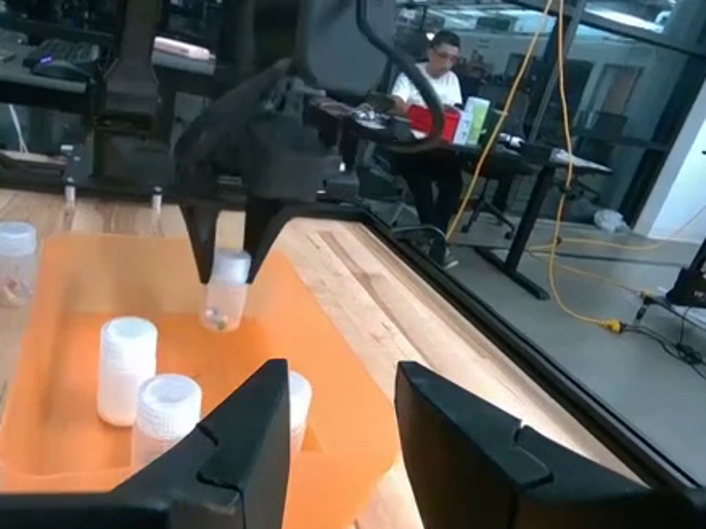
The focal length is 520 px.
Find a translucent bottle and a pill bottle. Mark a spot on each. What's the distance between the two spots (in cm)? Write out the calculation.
Translucent bottle: at (13, 233), depth ≈ 39.6 cm
Pill bottle: at (127, 348), depth ≈ 29.4 cm
Gap in the image plane ≈ 14.3 cm
Depth gap = 39.6 − 29.4 = 10.2 cm
Total distance = √(gap in the image plane² + depth gap²) = √(14.3² + 10.2²) = 17.6 cm
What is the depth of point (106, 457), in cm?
29.6
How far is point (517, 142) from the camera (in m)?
2.85
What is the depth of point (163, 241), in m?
0.42
